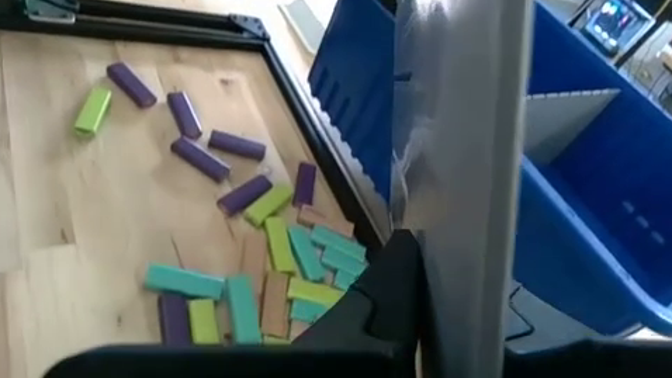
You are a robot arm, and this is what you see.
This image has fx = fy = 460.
Where along the depth axis is point (494, 288), counting from the camera (millimeters)? Use a full sentence.
Answer: The camera sees point (494, 288) at a depth of 56 millimetres.
Need depth of point (653, 11) from the camera. [millimeters] Use a full sentence.
Answer: The depth of point (653, 11) is 2676 millimetres.
Roughly how far is point (653, 11) from point (366, 263) in the actual scene (millimeters)? Use a full sentence.
Answer: Taking depth into account, point (653, 11) and point (366, 263) are 3138 millimetres apart.
Depth to point (115, 118), please. [millimeters] Use a full sentence.
Answer: From the lens, point (115, 118) is about 596 millimetres away.
From where the camera stands, is point (76, 104) or point (44, 205) closer? Use a full sentence.
Answer: Of point (44, 205) and point (76, 104), the one nearer the lens is point (44, 205).
Quick one: depth of point (14, 11) (millimeters)? Use a full sentence.
Answer: The distance between the lens and point (14, 11) is 612 millimetres.
Can you tell if point (366, 263) is more than 900 millimetres away from the camera? Return a boolean.
Answer: False
